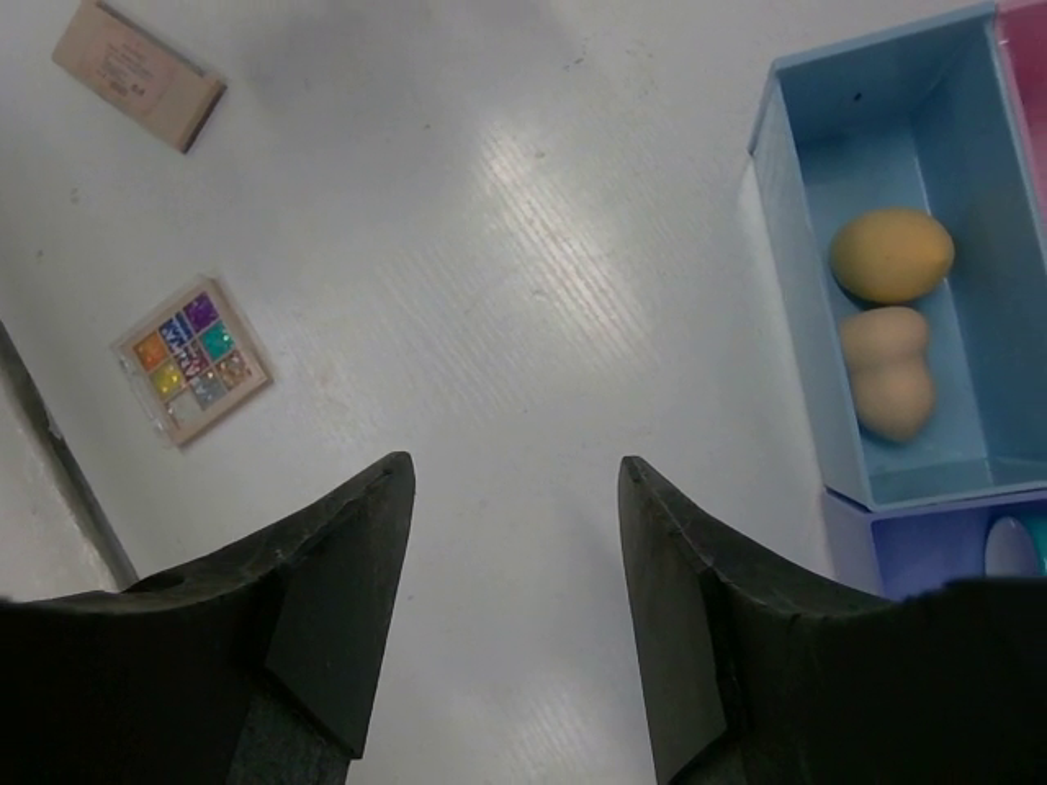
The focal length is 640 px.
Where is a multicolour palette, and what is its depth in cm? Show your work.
Position in the image: (190, 355)
Edges: (160, 308), (225, 414)
Size in the image = sqrt((225 - 160)**2 + (414 - 308)**2) = 124 px
Actual size ~ 7.3 cm
Distance = focal length * actual size / size in the image = 640 * 7.3 / 124 = 37.7 cm
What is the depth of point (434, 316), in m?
0.332
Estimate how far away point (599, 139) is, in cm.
31.9
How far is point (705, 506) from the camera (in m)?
0.303
